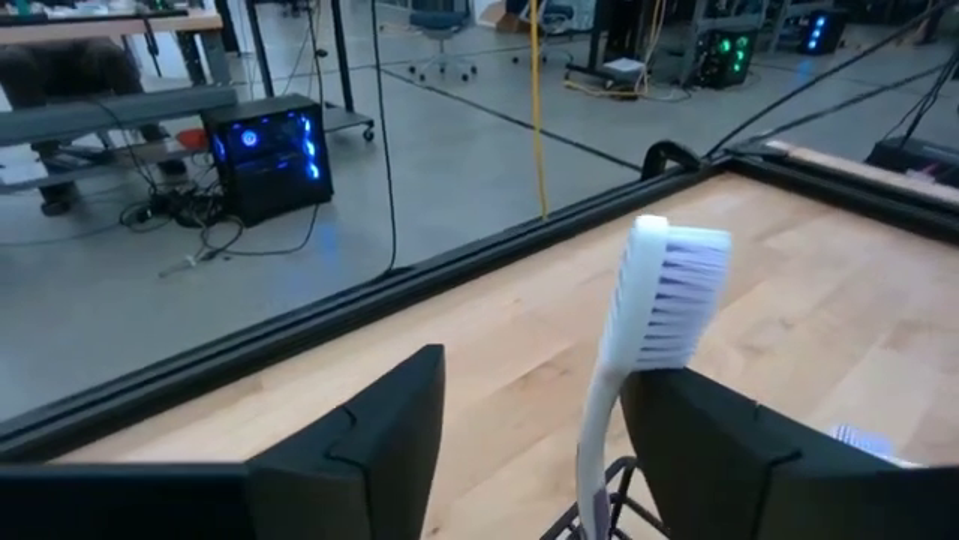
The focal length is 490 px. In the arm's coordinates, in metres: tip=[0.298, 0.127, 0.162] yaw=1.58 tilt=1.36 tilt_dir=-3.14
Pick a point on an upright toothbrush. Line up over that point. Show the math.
Upright toothbrush: pixel (646, 330)
Spot straight below the gripper: below the image
Offset right in the image ≈ 0.017 m
Offset up in the image ≈ -0.016 m (measured in the arm's xy plane; from this camera angle, the point appears above the landing spot)
Image right, in the arm's axes = (cos(yaw), sin(yaw)) = (cos(1.58), sin(1.58)) = (-0.009, 1.000)
Image up, in the arm's axes = (-sin(yaw), cos(yaw)) = (-1.000, -0.009)
Move = offset right × image right + offset up × image up = 0.017 × (-0.009, 1.000) + (-0.016) × (-1.000, -0.009) = (0.016, 0.017) m
Target = tip + move = (0.298, 0.127) + (0.016, 0.017) = (0.314, 0.144) m
Length of the move = √(0.016² + 0.017²) = 0.023 m
Lined up before the move (within 0.02 m)? 0.023 ≥ 0.02, so no
